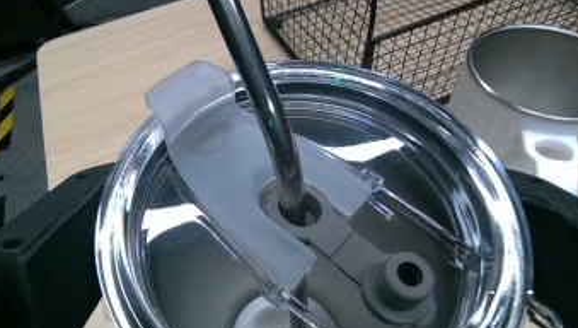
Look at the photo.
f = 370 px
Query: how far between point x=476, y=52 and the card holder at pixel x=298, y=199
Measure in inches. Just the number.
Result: card holder not found
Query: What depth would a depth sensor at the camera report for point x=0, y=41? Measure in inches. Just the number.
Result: 53.8
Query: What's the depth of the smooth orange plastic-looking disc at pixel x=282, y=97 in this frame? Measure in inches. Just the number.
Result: not in this picture
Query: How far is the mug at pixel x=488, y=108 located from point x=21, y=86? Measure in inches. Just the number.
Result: 64.6
